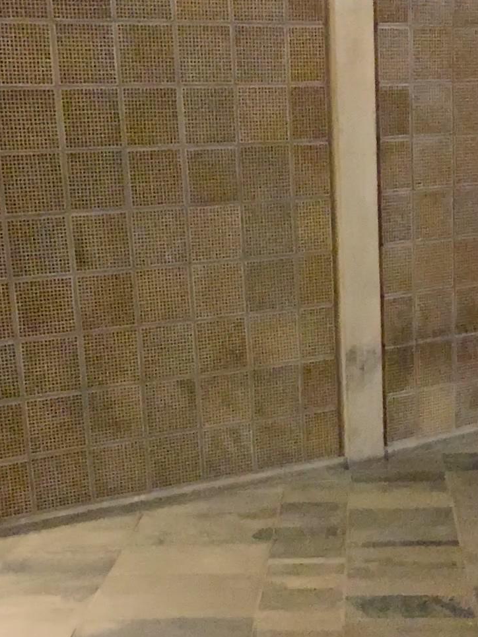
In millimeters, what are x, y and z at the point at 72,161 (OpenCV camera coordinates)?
(-680, -646, 4399)

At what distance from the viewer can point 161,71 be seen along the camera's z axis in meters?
4.47

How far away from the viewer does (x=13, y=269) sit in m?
4.38

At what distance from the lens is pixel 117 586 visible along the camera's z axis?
3894 mm

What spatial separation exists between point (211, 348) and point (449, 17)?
194 centimetres

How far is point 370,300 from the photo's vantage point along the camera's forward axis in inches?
195

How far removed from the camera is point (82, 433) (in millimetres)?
4606

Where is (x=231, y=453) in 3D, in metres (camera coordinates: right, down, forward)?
(-0.04, 0.63, 4.90)

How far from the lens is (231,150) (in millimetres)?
4643

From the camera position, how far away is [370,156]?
4875 mm

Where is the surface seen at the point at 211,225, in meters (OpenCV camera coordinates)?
(-0.12, -0.41, 4.66)

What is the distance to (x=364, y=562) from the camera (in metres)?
3.97

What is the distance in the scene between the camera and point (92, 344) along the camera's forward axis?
455 centimetres
